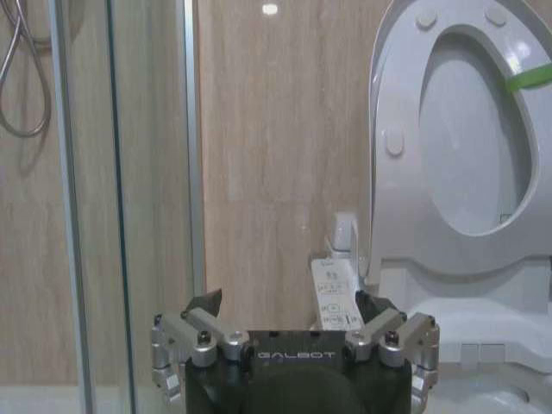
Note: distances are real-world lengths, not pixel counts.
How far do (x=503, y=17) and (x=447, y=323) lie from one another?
1.486ft

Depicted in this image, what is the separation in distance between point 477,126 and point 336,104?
377mm

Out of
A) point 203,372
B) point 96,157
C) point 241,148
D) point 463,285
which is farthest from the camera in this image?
point 241,148

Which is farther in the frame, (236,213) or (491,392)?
(236,213)

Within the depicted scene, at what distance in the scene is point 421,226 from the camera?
0.498 meters

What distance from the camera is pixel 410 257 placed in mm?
514

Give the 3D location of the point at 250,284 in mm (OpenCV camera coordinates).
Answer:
(-86, 166, 847)

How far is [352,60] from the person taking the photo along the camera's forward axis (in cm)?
83.0

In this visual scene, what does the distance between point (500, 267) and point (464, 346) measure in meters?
0.133

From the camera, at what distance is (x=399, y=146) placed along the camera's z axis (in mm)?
497

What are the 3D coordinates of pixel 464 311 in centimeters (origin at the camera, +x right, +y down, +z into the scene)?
(33.5, 13.7, 50.3)

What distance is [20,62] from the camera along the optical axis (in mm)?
822

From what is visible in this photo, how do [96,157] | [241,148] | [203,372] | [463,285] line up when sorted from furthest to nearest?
[241,148]
[463,285]
[96,157]
[203,372]

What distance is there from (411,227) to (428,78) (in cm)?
24.2

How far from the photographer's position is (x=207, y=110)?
2.727 feet

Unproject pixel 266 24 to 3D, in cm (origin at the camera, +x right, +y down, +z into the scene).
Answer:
(-3.8, -41.2, 82.4)

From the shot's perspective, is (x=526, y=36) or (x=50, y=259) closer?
(x=526, y=36)

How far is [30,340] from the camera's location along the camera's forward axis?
2.823 ft

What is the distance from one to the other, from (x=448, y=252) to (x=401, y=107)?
21.4cm

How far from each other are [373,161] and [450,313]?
0.250m

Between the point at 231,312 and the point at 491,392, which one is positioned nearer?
the point at 491,392

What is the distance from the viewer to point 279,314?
0.873 metres

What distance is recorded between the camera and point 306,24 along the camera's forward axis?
0.823 metres
